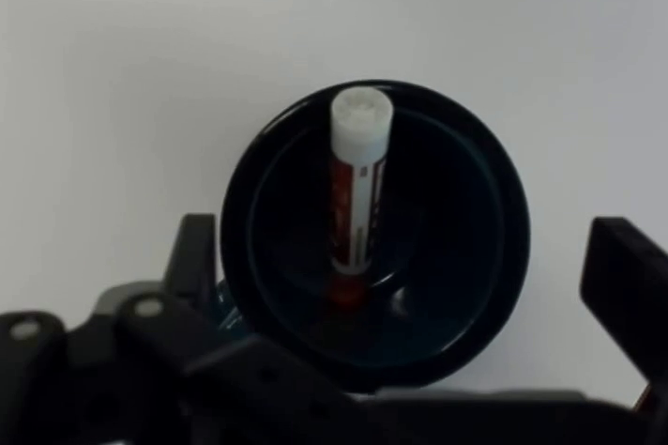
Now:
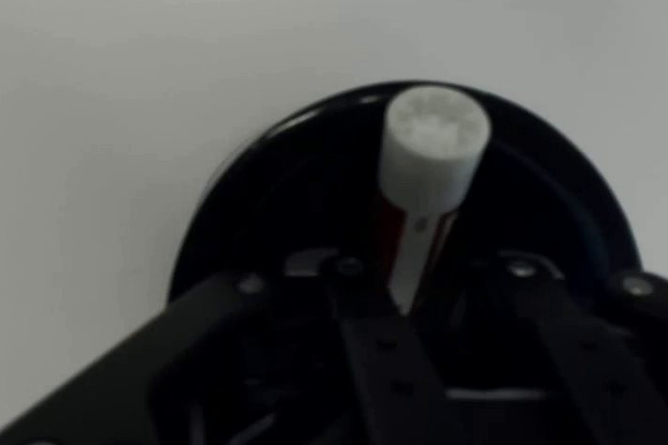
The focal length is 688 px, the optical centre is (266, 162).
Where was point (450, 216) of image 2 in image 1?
[381, 163]
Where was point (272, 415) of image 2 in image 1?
on the gripper
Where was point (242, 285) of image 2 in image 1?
on the gripper
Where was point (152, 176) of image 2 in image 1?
[196, 185]
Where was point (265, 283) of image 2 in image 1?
on the gripper
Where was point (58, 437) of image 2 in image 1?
on the gripper
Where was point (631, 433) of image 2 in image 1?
on the gripper
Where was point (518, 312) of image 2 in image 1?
on the gripper
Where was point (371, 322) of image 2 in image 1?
on the gripper
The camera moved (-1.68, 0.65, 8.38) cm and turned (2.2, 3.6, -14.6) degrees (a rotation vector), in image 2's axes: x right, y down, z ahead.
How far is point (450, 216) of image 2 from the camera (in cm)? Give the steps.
Same point in image 1: (381, 163)
Lens distortion: small
Corrected for the turn = (381, 163) rotated by (-2.2, -3.6, 14.6) degrees = (330, 212)
Disparity in x = 330 − 450 = -120 px
Pixels from centre = 330 − 266 = 64 px
Depth = (focal length × move right − pixels from centre × move ahead) / disparity = (688 × (-1.68) − 64 × 8.38) / (-120) = (-1155.84 − 536.32) / (-120) = -1692.16 / (-120) = 14.1 cm
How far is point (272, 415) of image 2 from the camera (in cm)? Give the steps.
Same point in image 1: it moves with the camera, so can't triangulate
Depth by eye ≈ 12.4 cm
